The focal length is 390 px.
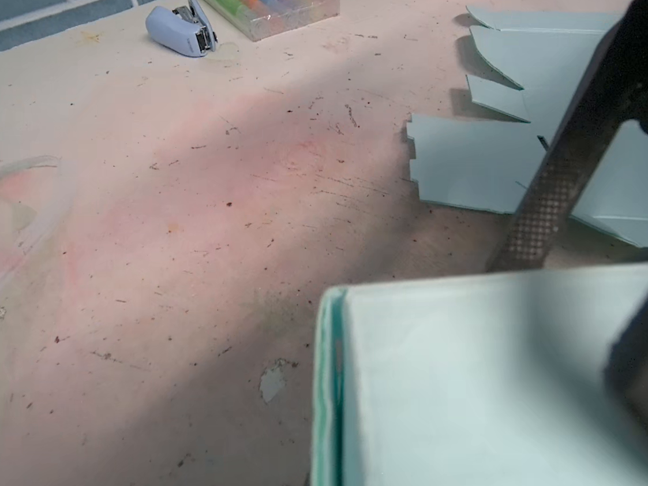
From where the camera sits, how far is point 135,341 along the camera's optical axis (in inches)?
7.14

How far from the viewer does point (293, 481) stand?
0.467ft

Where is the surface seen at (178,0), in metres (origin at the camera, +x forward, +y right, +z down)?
(0.431, -0.158, -0.247)

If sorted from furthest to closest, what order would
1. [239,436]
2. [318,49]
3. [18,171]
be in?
[318,49] → [18,171] → [239,436]

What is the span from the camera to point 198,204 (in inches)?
9.23

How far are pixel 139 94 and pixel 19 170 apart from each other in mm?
98

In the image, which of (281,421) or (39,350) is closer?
(281,421)

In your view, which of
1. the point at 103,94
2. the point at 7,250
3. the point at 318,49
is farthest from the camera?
the point at 318,49

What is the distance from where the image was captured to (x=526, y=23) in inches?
14.30

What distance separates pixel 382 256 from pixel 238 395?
93 mm

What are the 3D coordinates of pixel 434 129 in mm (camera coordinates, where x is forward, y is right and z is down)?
(256, 74, -70)

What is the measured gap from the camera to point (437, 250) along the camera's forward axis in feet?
0.668

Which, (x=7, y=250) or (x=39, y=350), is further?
(x=7, y=250)

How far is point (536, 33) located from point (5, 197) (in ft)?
1.435

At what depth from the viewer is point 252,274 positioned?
7.89 inches

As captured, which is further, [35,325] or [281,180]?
[281,180]

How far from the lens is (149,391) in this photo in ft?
0.547

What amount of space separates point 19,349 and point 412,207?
0.204 metres

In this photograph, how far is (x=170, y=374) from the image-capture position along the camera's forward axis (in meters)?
0.170

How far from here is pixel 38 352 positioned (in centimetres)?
18.1

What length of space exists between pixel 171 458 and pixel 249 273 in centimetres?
8.2

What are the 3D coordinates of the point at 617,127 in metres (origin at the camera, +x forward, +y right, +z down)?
(0.089, 0.070, -0.026)

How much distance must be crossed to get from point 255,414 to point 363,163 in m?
0.154
